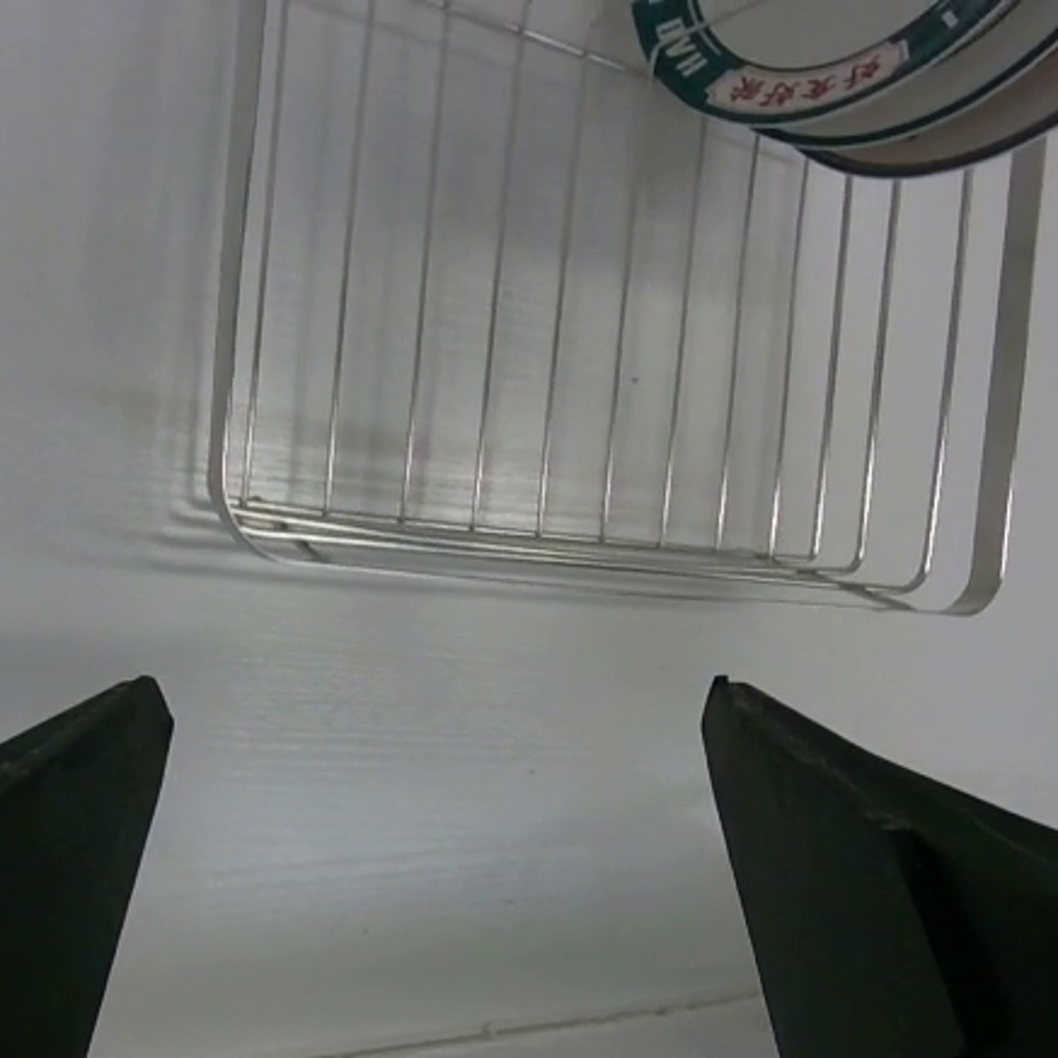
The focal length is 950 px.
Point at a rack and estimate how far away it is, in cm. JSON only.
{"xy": [558, 328], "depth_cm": 40.4}
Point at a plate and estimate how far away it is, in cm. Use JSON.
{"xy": [763, 73], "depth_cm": 36.6}
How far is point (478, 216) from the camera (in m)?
0.388
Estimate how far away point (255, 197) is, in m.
0.351
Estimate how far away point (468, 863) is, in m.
0.400
